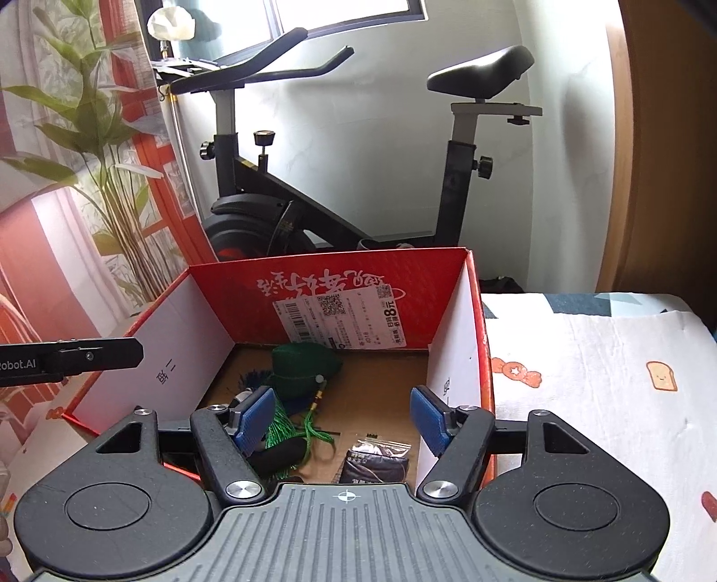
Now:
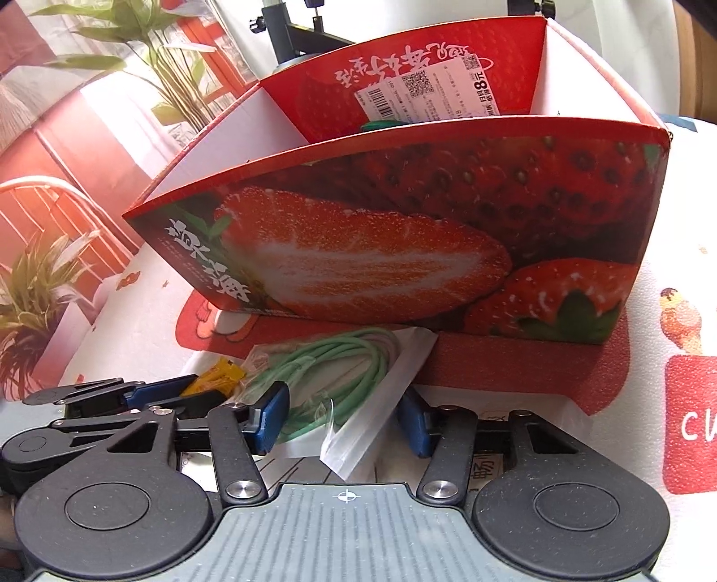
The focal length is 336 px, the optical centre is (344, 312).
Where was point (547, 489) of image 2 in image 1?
on the gripper
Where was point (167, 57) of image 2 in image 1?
[115, 180]
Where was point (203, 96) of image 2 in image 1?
[142, 228]
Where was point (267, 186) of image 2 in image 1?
hidden
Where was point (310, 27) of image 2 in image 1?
[255, 165]
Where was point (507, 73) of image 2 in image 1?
[417, 302]
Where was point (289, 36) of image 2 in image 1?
[233, 172]
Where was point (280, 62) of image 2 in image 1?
[221, 196]
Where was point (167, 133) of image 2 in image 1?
[104, 263]
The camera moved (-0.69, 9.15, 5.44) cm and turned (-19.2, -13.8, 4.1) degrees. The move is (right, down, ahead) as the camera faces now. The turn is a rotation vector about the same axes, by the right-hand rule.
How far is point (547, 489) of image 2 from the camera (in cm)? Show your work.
In image 1: it moves with the camera, so can't triangulate
Estimated depth: about 5.5 cm
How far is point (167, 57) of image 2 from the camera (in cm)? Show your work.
In image 1: (115, 180)
Lens distortion: too large to triangulate
Estimated depth: about 44.0 cm
